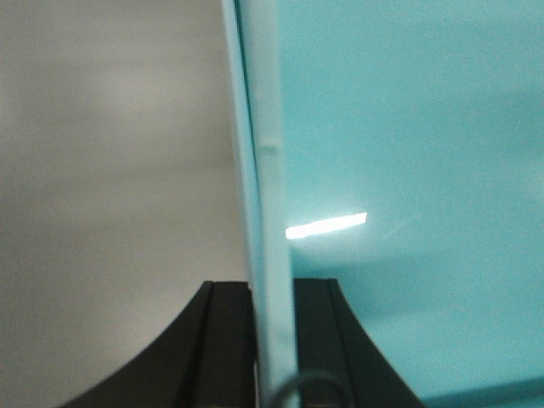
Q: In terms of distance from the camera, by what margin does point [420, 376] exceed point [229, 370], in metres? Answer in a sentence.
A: It's 0.110m deeper.
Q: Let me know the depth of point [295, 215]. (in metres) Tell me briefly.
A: About 0.174m.
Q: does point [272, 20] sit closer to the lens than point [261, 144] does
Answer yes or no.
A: no
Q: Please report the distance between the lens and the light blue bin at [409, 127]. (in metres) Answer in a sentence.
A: The camera is 0.176m from the light blue bin at [409, 127].
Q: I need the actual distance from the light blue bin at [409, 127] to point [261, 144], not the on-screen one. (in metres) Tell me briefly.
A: About 0.094m, straight-line.
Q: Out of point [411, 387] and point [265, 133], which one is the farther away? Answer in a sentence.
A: Point [411, 387], it's more distant.
